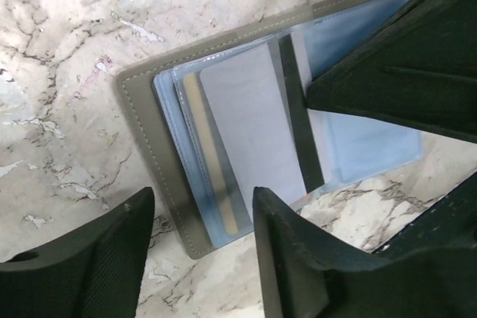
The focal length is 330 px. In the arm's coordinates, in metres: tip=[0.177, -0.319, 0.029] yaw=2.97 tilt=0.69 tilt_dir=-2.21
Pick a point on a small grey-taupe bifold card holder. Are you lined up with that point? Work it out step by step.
Small grey-taupe bifold card holder: pixel (231, 136)
Where the gripper would land, going straight down: (191, 180)
Gap right in the image: about 0.021 m
Gap up in the image: about 0.021 m
Image right, in the arm's axes = (cos(yaw), sin(yaw)) = (cos(2.97), sin(2.97)) = (-0.985, 0.171)
Image up, in the arm's axes = (-sin(yaw), cos(yaw)) = (-0.171, -0.985)
Move = gap right * image right + gap up * image up = 0.021 * (-0.985, 0.171) + 0.021 * (-0.171, -0.985) = (-0.024, -0.017) m
Target = tip + move = (0.177, -0.319) + (-0.024, -0.017) = (0.153, -0.336) m
Distance to move = sqrt((-0.024)^2 + (-0.017)^2) = 0.029 m
Lined up (within 0.02 m)? 0.029 >= 0.02, so no
